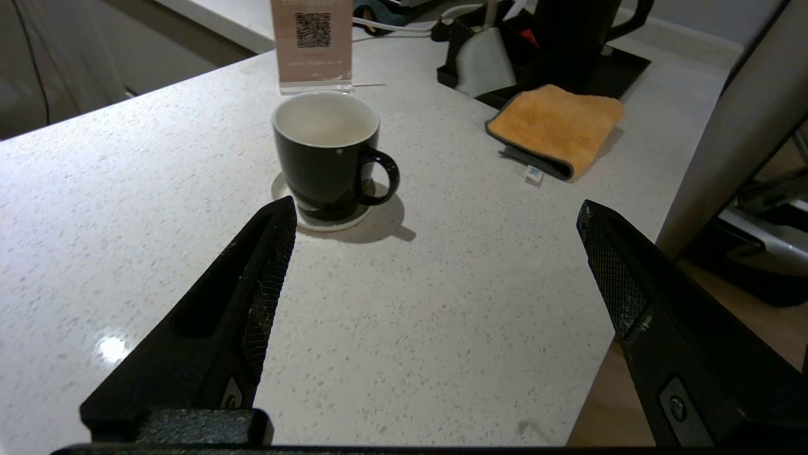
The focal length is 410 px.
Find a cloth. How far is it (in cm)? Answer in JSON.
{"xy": [558, 126], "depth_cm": 52.6}
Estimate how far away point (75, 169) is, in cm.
41.4
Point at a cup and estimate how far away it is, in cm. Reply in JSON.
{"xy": [327, 155], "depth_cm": 33.3}
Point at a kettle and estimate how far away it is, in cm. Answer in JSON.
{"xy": [581, 28], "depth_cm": 65.1}
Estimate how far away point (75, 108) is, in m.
1.31
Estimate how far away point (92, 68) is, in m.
1.27
